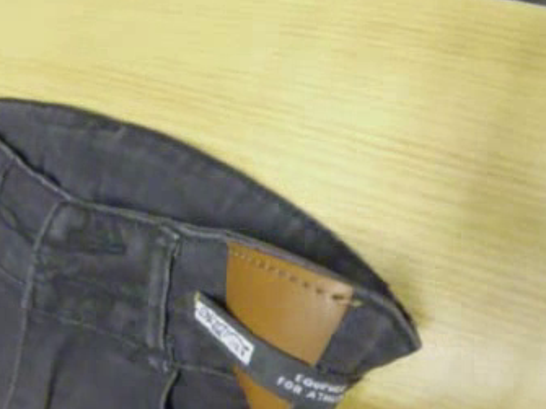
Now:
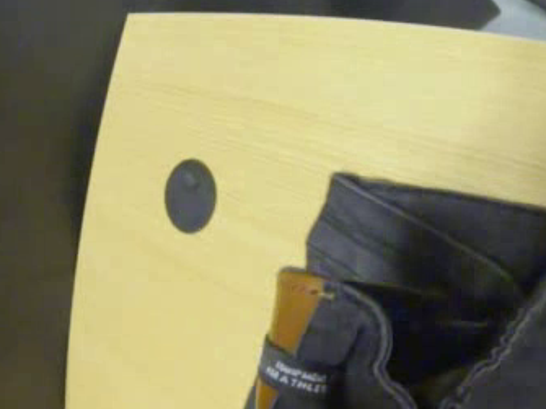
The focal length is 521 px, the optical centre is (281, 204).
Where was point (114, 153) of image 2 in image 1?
out of view
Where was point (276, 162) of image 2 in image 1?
out of view
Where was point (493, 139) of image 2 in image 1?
[41, 51]
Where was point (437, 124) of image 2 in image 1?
[14, 47]
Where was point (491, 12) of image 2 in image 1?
hidden
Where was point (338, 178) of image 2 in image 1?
out of view
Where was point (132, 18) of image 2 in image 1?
out of view
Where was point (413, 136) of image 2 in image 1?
out of view
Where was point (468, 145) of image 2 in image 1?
[25, 60]
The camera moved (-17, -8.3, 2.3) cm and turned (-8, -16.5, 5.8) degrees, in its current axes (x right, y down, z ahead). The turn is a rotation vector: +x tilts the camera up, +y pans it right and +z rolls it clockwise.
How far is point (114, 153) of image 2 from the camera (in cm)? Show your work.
Same point in image 1: out of view, so can't triangulate
Estimated depth ~ 44.8 cm
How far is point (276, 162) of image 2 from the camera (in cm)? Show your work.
Same point in image 1: out of view, so can't triangulate
Estimated depth ~ 32.9 cm
